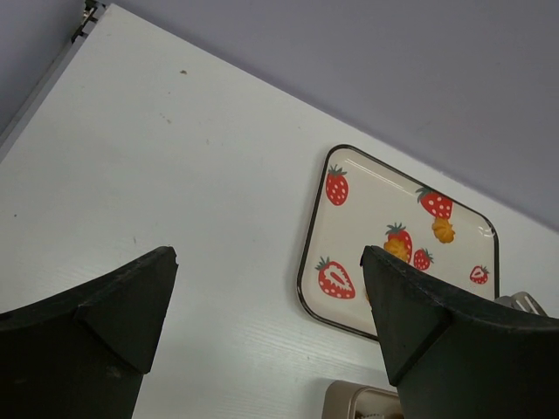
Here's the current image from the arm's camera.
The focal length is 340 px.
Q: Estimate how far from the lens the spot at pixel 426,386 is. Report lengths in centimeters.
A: Roughly 8.7 centimeters.
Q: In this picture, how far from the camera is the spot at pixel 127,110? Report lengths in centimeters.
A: Roughly 41.4 centimeters.
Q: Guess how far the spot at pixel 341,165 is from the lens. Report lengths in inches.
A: Roughly 20.3 inches.
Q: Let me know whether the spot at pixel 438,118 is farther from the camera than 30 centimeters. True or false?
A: True.
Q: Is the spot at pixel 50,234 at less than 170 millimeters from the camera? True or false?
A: False.
